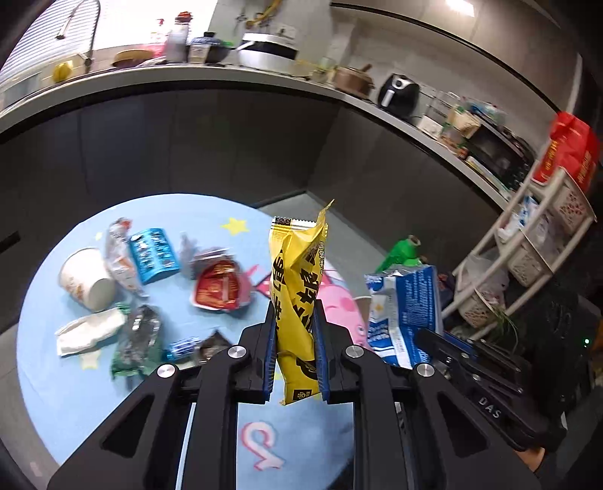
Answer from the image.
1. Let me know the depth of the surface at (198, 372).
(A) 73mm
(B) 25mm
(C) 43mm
A
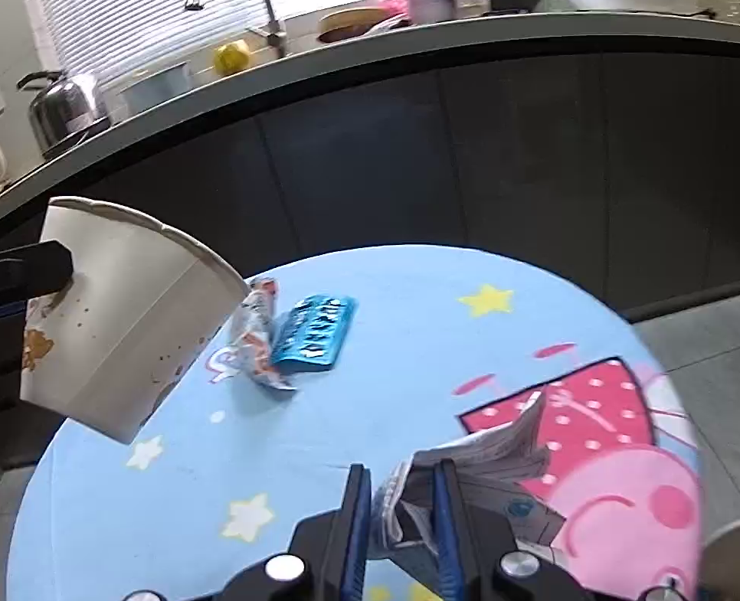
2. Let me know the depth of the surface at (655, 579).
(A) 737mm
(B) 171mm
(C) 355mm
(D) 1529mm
B
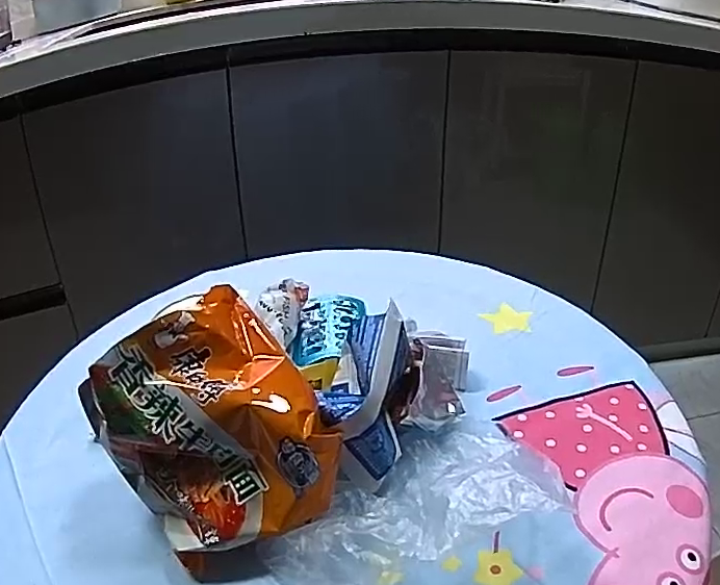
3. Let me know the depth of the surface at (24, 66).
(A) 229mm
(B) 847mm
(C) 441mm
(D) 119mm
B
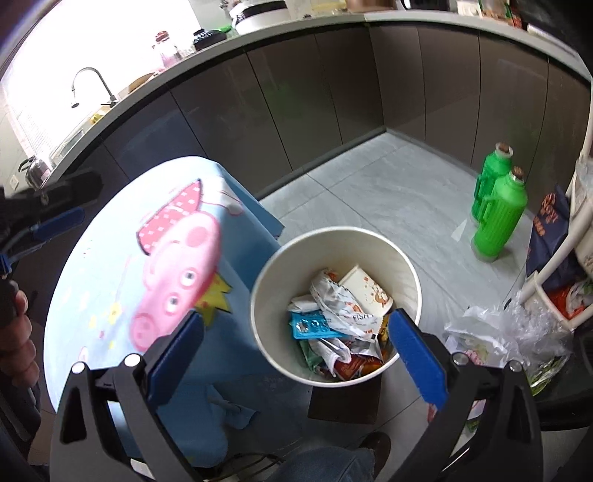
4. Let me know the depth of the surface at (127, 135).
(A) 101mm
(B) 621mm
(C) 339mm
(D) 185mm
B
